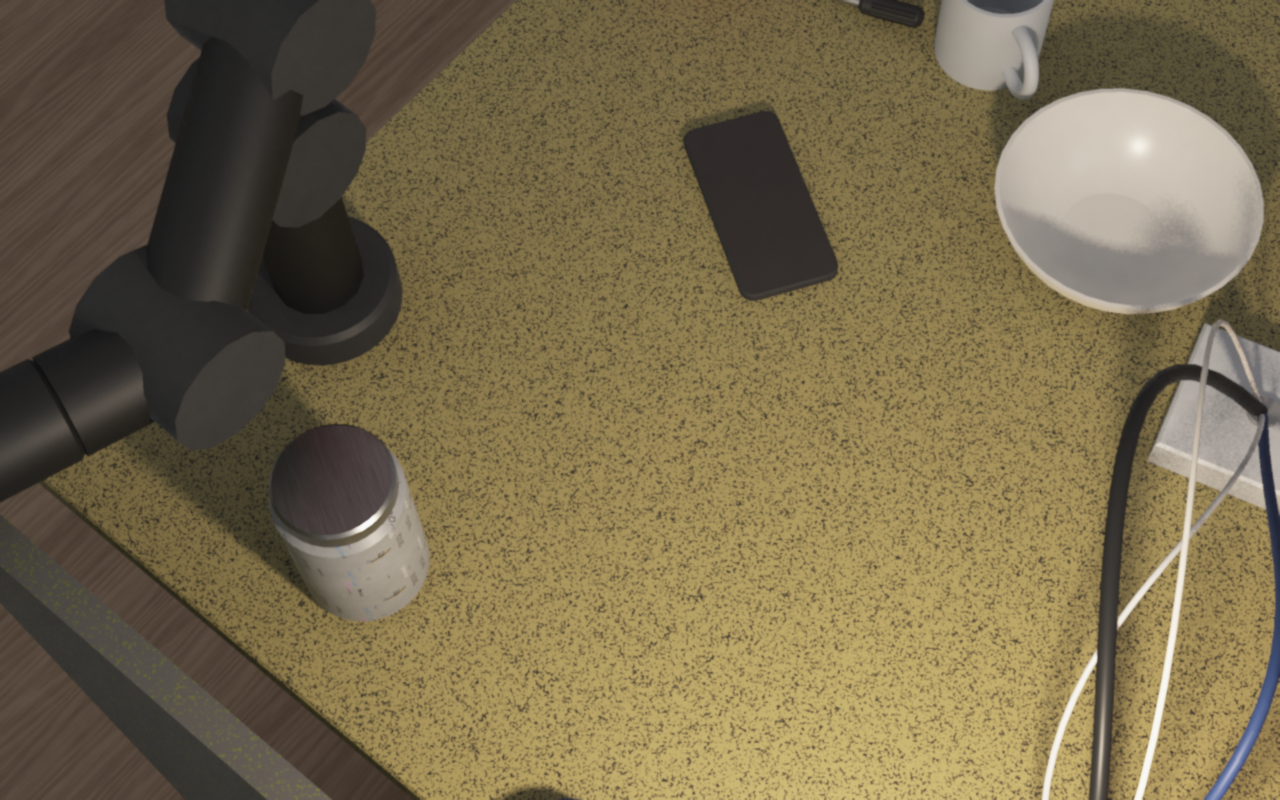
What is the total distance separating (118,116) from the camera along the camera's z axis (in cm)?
239.0

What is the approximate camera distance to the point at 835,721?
1.096 metres

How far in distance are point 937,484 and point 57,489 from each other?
22.45 inches

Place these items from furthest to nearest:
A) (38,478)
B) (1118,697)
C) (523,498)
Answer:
(523,498) → (1118,697) → (38,478)

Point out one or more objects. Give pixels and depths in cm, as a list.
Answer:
- phone (760, 206): 125.9 cm
- jar (349, 521): 102.6 cm

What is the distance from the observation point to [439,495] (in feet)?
3.849

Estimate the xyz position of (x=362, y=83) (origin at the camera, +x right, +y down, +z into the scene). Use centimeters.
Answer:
(-36.7, -41.8, 240.3)

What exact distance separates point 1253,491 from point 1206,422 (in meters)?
0.052

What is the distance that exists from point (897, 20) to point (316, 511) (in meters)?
0.586

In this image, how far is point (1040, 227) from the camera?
124.4cm

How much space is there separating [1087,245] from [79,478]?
2.267 feet

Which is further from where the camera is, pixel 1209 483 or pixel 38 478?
pixel 1209 483

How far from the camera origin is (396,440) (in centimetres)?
119.3

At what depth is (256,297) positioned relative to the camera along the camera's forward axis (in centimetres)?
120.6

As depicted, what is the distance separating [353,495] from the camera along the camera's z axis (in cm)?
103.3

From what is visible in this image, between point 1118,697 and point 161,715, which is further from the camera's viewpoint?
point 1118,697

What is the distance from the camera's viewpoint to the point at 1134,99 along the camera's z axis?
123.8 centimetres

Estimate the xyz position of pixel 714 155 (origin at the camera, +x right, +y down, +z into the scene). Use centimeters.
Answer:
(5.2, -17.2, 128.0)
